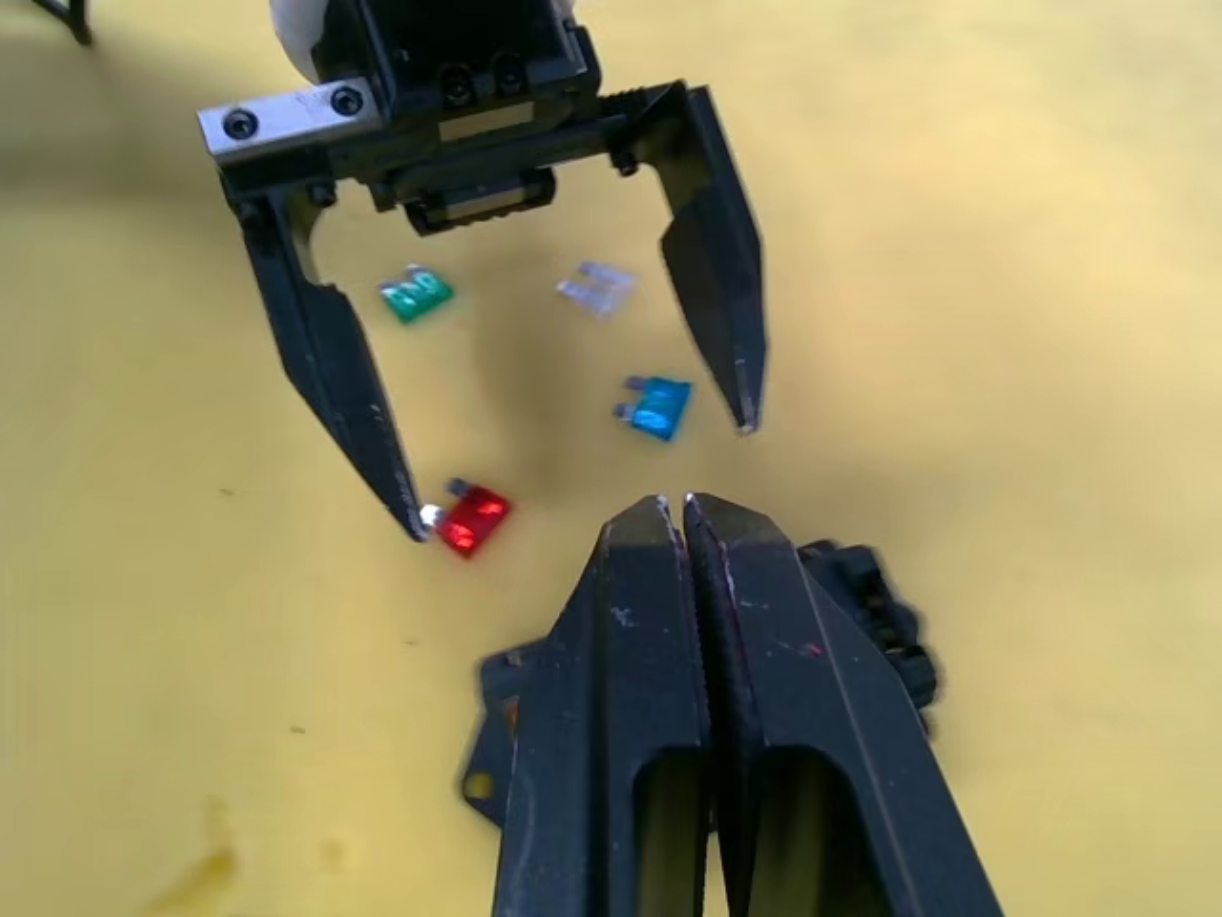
From the green fuse at (x=413, y=293), in which camera directions and by how much does the grey fuse at (x=594, y=289) lie? Left/right, up/down, forward/back please. [cm]
Answer: Right by 5.5 cm, then up by 0.3 cm, then forward by 0.9 cm.
At a 4 cm opening, is the green fuse at (x=413, y=293) narrow enough for the gripper fingers? Write 1 for yes and 0 for no.
Answer: 1
